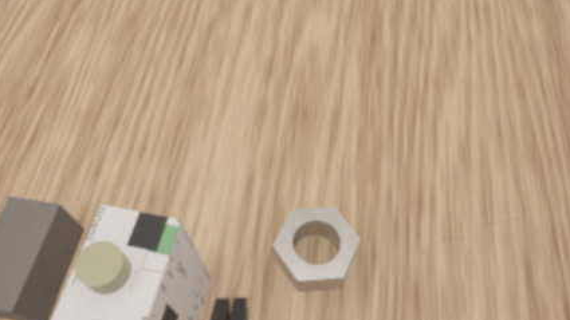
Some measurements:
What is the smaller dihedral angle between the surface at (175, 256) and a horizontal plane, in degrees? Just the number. 88
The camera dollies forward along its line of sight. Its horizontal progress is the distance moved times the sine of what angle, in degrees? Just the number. 32
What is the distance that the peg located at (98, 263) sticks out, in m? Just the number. 0.010
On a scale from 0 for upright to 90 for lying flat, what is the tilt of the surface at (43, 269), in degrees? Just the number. 0
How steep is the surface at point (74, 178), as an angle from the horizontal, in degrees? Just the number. 0
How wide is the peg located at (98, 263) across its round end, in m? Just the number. 0.017
